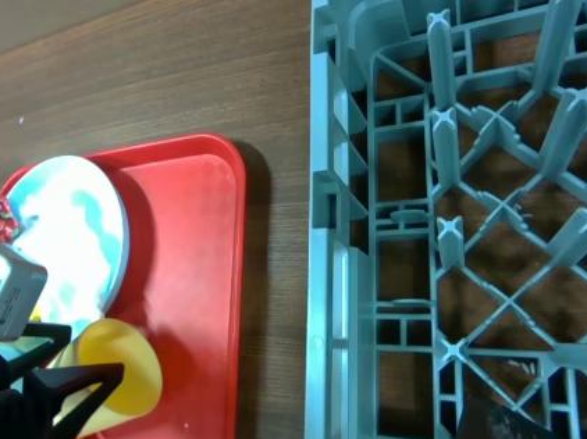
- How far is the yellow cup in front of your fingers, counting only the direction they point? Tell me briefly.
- 192 mm in the pointing direction.
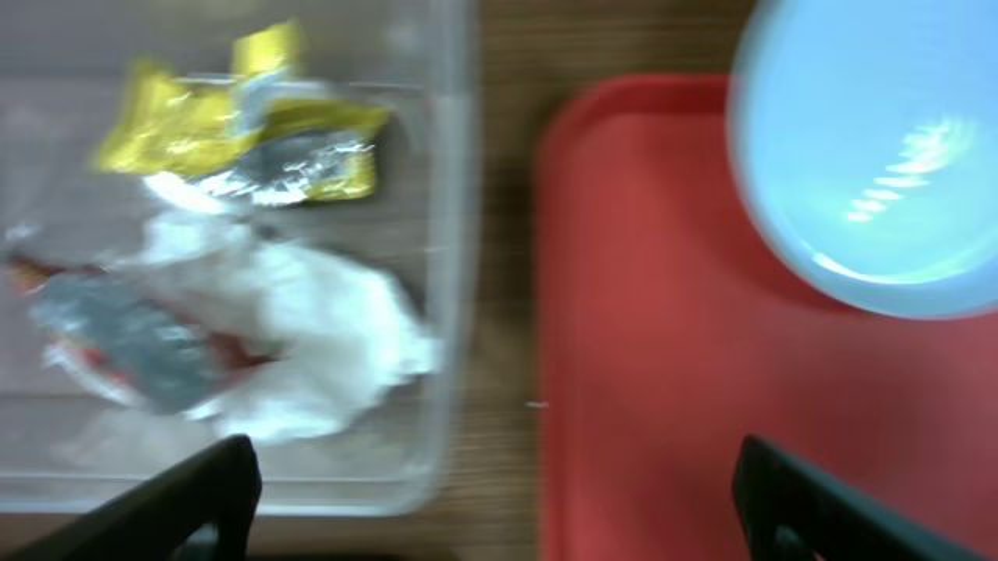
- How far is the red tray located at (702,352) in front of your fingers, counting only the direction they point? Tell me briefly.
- 138 mm in the pointing direction.
